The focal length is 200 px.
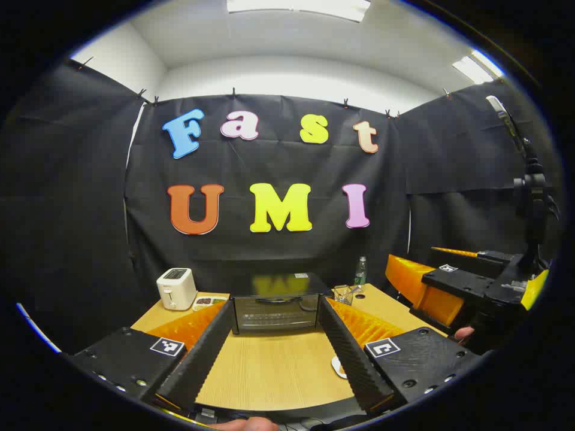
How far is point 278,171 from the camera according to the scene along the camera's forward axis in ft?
3.283

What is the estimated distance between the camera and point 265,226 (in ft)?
3.186

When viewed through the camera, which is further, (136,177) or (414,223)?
(414,223)

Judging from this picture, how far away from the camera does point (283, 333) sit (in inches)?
20.12

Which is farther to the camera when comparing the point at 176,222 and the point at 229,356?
the point at 176,222

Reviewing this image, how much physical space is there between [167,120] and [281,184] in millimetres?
871

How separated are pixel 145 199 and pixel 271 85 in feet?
3.701

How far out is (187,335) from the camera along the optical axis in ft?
0.246

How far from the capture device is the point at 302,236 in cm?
99.4

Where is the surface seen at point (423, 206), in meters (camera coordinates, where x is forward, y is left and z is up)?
(0.910, -0.793, 0.068)

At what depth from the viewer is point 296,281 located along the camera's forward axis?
611 millimetres

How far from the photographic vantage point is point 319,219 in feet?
3.316

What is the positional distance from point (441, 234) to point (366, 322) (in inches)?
43.82

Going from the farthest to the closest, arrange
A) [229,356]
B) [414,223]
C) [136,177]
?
[414,223]
[136,177]
[229,356]

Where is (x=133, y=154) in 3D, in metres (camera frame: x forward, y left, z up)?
(0.774, 0.873, 0.405)

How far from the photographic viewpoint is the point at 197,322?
9.3cm

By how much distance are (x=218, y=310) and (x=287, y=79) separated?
4.883ft

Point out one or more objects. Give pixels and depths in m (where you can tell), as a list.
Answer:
- counter (272, 371)
- toaster (176, 288): 0.574 m
- oven (276, 310): 0.477 m
- bottle (360, 272): 0.776 m
